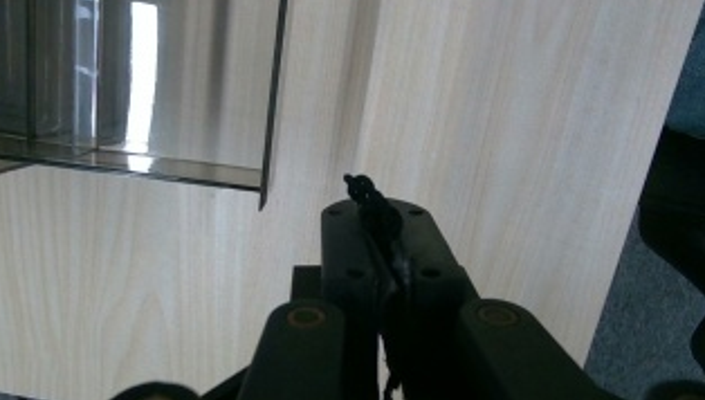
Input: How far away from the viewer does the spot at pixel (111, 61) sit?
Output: 23.7 centimetres.
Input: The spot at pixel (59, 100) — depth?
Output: 24.2 centimetres.
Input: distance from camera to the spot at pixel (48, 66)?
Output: 23.8 centimetres.
